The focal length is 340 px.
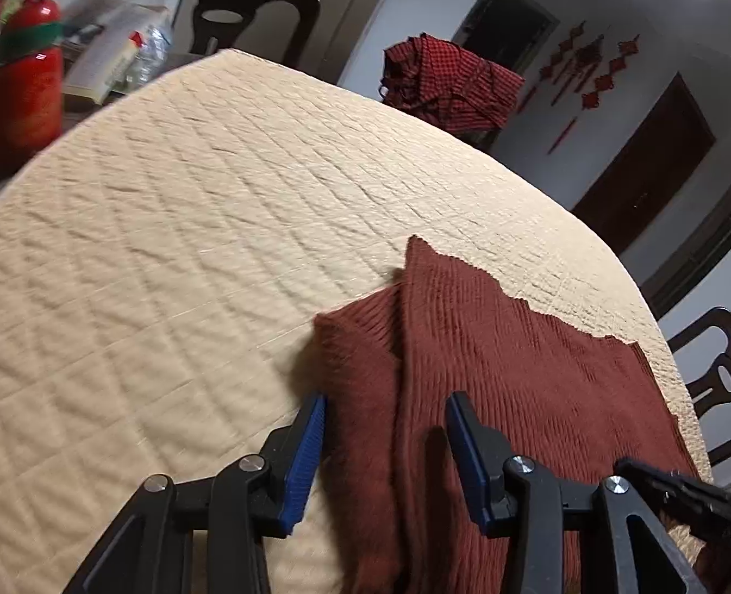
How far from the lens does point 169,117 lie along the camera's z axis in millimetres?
229

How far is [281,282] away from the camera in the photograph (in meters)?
0.164

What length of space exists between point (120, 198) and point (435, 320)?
0.634 feet

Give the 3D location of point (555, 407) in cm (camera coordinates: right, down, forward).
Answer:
(10.4, 6.0, 15.6)

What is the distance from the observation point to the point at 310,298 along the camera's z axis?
0.544 ft

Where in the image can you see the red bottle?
(23, 85)

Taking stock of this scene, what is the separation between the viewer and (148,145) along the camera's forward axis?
0.628 ft

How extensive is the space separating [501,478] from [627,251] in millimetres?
3284

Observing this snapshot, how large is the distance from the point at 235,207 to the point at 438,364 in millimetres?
145

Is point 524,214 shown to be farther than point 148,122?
Yes

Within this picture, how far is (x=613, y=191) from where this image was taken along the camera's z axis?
1.993 m

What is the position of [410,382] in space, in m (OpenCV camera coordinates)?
(0.018, 0.034, 0.131)

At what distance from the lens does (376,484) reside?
10.4cm

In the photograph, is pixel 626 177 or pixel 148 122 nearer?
pixel 148 122

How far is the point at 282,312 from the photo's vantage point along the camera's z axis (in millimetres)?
153

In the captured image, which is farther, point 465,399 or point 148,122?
point 148,122

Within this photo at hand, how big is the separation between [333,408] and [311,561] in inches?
2.30

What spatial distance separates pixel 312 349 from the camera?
147mm
